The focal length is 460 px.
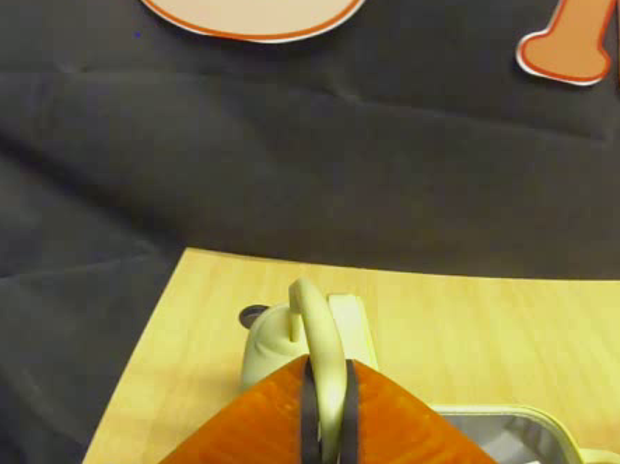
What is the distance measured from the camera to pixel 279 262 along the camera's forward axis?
0.714 metres

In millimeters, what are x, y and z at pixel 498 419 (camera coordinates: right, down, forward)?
(204, 245, 424)

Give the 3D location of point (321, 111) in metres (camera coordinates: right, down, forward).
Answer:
(0.011, -0.147, 0.460)

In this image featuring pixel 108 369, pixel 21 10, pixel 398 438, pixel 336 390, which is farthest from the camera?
pixel 108 369

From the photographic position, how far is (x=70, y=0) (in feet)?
1.212

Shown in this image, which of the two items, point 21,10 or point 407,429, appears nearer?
point 407,429

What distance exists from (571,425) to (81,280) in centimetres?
74.5

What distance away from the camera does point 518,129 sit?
1.509 ft

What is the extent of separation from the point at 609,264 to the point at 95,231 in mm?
822

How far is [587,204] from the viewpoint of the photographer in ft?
1.760

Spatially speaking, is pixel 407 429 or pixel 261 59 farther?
pixel 261 59

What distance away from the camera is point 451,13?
1.208 feet

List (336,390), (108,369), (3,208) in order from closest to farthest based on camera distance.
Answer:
(336,390)
(3,208)
(108,369)

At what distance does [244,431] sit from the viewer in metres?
0.103

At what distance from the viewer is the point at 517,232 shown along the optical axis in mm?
580

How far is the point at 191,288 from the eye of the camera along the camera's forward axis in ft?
2.107

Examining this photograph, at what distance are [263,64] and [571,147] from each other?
1.261 feet

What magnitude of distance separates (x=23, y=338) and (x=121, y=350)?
178 mm

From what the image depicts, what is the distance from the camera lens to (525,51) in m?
0.386

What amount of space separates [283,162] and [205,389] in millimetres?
321

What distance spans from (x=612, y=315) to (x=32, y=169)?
942 millimetres

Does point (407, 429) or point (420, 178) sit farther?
point (420, 178)

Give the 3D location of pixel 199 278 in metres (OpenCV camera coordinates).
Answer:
(-0.169, 0.084, 0.664)
